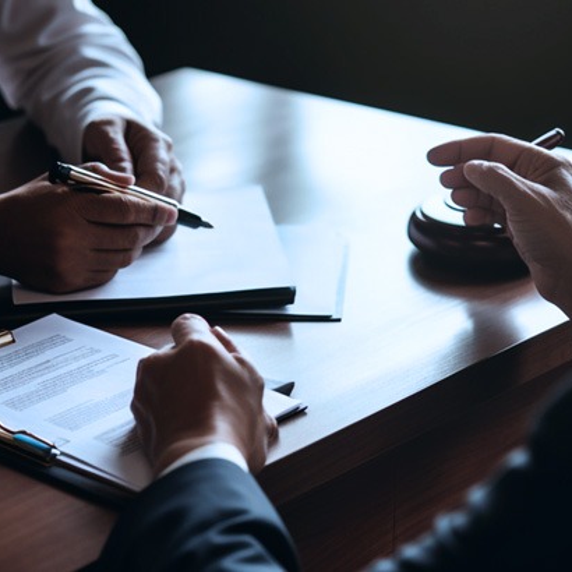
How long is the gold pen at 123,189 please? Reply in plain English.
13 centimetres.

depth of the clipboard at 20,437
Reply in plain English.
112 centimetres, roughly.

Out of the black clipboard at 11,454 and the gold pen at 123,189, which is closer in? Reply in plain English.
The nearer one is the black clipboard.

Find the distance between the white document at 56,394 and the camera. Reply in plain English.
That's 118 centimetres.

